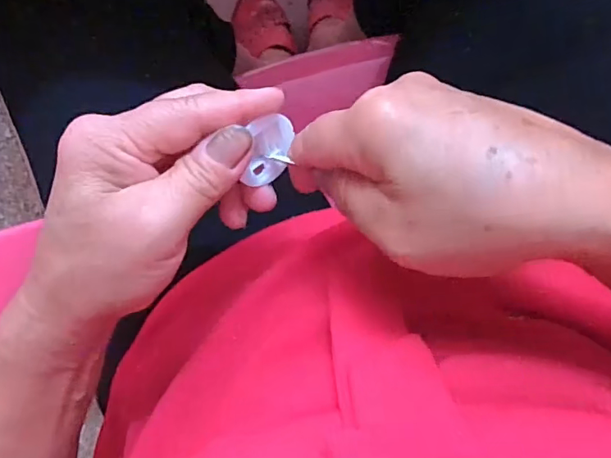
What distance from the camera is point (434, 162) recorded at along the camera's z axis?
16.6 cm

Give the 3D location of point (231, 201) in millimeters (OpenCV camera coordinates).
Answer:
(-34, -13, 238)

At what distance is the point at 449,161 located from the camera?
0.165 meters

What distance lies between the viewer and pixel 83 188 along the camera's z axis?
0.597 feet

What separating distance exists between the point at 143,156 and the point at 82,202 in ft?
0.091

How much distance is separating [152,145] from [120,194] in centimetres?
2.3

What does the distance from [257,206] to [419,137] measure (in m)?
0.092

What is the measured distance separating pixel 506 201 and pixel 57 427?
204mm

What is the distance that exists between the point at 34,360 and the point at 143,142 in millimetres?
97

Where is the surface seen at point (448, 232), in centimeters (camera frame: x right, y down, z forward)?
(4.4, 0.1, 16.8)

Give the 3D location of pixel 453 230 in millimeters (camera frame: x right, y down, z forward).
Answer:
(46, 0, 167)

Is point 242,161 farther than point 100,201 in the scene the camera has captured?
Yes

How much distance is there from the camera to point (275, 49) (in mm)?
673

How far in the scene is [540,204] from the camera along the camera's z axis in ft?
0.525

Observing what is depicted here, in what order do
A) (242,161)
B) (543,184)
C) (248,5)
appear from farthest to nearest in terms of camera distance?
(248,5) → (242,161) → (543,184)

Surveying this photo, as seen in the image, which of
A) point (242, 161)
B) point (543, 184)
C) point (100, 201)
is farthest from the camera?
point (242, 161)

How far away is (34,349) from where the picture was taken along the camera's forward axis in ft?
0.665

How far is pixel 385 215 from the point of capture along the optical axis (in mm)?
182

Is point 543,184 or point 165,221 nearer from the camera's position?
point 543,184

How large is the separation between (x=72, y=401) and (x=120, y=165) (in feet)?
0.368

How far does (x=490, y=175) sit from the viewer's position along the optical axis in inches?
6.38

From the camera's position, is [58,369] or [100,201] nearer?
[100,201]

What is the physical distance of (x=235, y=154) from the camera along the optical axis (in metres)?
0.202
